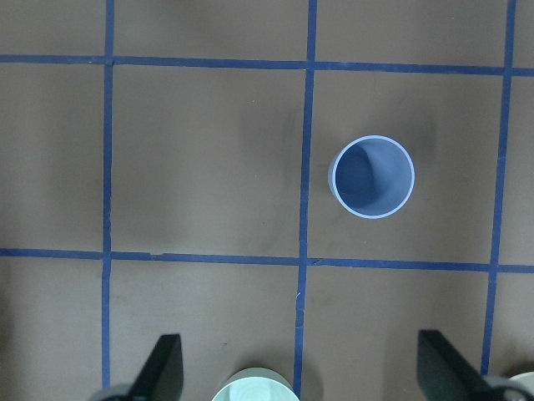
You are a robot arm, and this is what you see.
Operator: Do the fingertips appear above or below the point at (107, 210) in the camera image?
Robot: In the camera image, the fingertips are below the point at (107, 210).
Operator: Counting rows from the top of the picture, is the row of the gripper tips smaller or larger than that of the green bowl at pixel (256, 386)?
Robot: The row number is smaller for the gripper tips.
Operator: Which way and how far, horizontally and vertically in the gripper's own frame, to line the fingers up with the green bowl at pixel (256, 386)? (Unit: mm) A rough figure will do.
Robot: Move the gripper 29 millimetres to the left and 210 millimetres down.
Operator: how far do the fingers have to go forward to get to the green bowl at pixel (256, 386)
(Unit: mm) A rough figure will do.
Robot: 317 millimetres forward.
